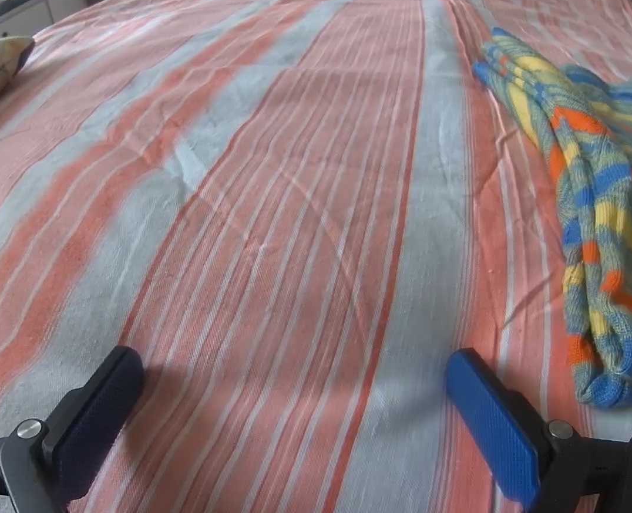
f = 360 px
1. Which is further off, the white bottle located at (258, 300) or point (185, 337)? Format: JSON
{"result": null}
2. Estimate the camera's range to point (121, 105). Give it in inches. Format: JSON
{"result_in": 7.5}
